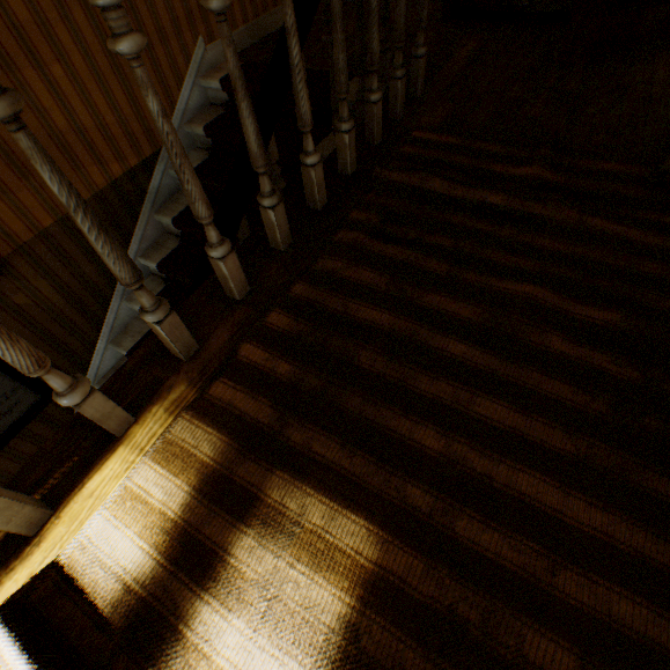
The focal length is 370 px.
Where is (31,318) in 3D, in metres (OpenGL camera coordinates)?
(-2.22, 0.12, -2.70)

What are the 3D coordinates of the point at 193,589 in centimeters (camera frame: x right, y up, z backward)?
(-37, -67, -100)

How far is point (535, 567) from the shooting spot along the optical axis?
0.96m

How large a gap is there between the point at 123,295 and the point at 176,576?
2.87 metres

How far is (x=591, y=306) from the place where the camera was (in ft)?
4.52

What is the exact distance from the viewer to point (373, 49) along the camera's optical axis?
1840 millimetres

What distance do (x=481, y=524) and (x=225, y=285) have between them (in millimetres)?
1250

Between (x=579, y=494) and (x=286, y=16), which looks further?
(x=286, y=16)

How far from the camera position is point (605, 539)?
98 cm

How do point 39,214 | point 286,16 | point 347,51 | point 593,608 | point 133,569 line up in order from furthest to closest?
1. point 347,51
2. point 39,214
3. point 286,16
4. point 133,569
5. point 593,608

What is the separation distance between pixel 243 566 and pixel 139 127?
10.4ft

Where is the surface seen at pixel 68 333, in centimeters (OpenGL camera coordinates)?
(-215, 1, -299)

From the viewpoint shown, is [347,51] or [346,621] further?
[347,51]

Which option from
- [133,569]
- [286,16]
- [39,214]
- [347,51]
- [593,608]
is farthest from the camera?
[347,51]

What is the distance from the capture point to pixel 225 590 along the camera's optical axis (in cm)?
99

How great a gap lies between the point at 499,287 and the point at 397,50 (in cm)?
163

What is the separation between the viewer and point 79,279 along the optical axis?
2.89m

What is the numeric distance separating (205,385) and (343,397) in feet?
1.70

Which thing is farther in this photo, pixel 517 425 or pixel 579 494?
pixel 517 425

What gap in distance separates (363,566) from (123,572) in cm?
66

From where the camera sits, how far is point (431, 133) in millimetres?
2210

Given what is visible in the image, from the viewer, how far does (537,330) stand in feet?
4.42

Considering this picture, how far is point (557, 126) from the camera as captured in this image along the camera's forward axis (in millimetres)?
2174
